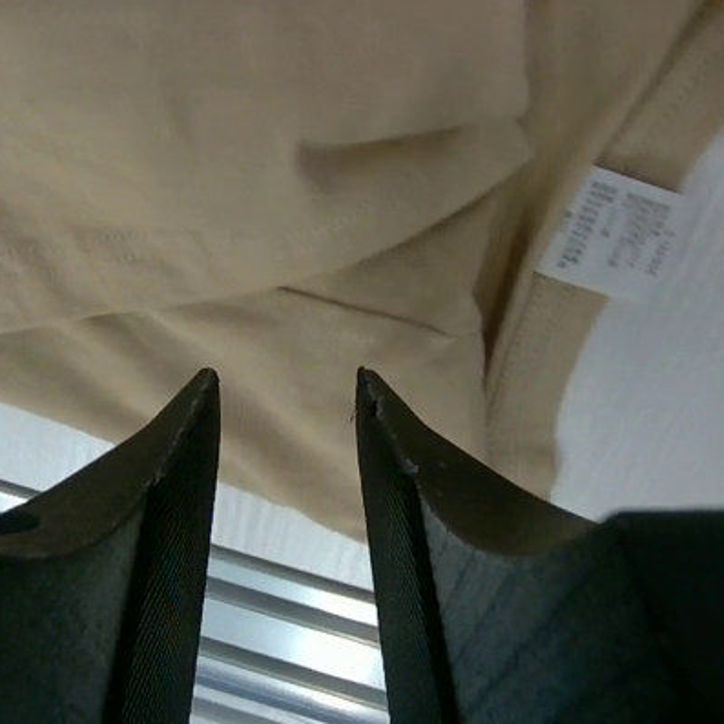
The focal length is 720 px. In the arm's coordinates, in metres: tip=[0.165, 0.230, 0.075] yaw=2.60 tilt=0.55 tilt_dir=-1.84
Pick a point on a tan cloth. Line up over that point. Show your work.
Tan cloth: pixel (84, 126)
Spot straight below the gripper: (320, 290)
Gap right in the picture ≈ -0.066 m
Gap up in the picture ≈ 0.046 m
Picture right, in the arm's axes = (cos(yaw), sin(yaw)) = (cos(2.60), sin(2.60)) = (-0.857, 0.516)
Picture up, in the arm's axes = (-sin(yaw), cos(yaw)) = (-0.516, -0.857)
Move = gap right * picture right + gap up * picture up = -0.066 * (-0.857, 0.516) + 0.046 * (-0.516, -0.857) = (0.033, -0.073) m
Target = tip + move = (0.165, 0.230) + (0.033, -0.073) = (0.198, 0.157) m
Length of the move = sqrt(0.033^2 + (-0.073)^2) = 0.080 m
Lined up before the move (within 0.02 m)? 0.080 >= 0.02, so no
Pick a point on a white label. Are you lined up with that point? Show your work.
White label: pixel (622, 232)
Spot straight below the gripper: (320, 290)
Gap right in the picture ≈ 0.081 m
Gap up in the picture ≈ 0.019 m
Picture right, in the arm's axes = (cos(yaw), sin(yaw)) = (cos(2.60), sin(2.60)) = (-0.857, 0.516)
Picture up, in the arm's axes = (-sin(yaw), cos(yaw)) = (-0.516, -0.857)
Move = gap right * picture right + gap up * picture up = 0.081 * (-0.857, 0.516) + 0.019 * (-0.516, -0.857) = (-0.079, 0.026) m
Target = tip + move = (0.165, 0.230) + (-0.079, 0.026) = (0.086, 0.256) m
Length of the move = sqrt((-0.079)^2 + 0.026^2) = 0.083 m
Lined up (within 0.02 m)? 0.083 >= 0.02, so no
